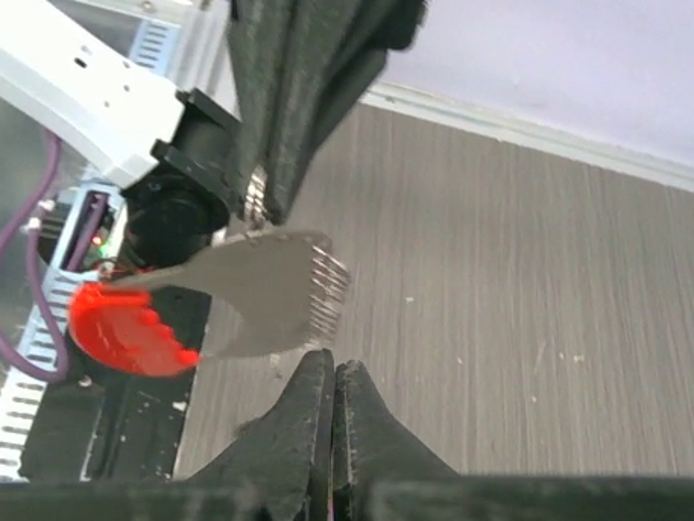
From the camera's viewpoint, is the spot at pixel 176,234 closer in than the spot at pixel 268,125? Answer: Nope.
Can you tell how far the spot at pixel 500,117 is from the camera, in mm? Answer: About 754 mm.
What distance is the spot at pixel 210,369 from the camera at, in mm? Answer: About 505 mm.
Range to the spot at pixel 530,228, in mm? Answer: About 662 mm.
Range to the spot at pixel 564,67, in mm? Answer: About 731 mm.
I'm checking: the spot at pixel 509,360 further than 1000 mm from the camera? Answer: Nope.
